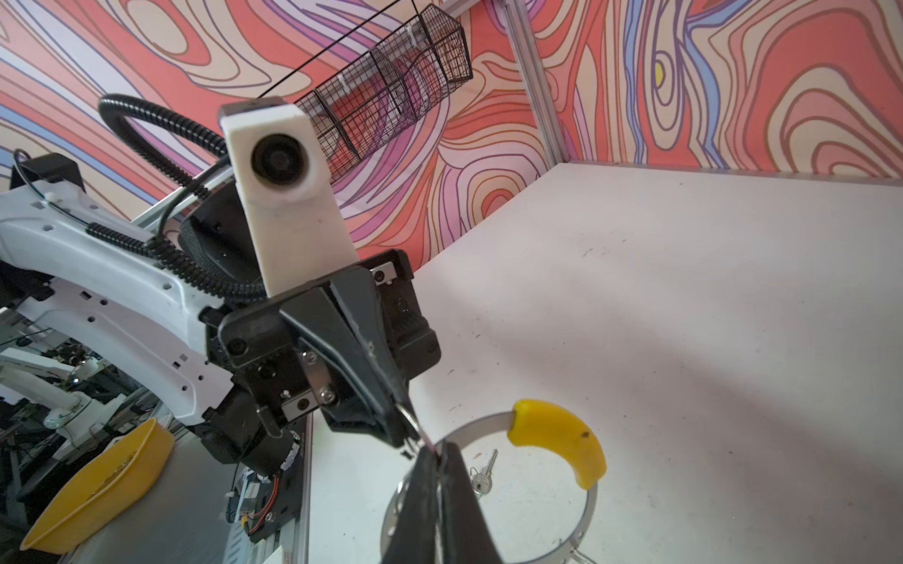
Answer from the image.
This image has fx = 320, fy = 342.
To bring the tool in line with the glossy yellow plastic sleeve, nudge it right.
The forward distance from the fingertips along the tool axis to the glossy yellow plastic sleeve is 23 mm.
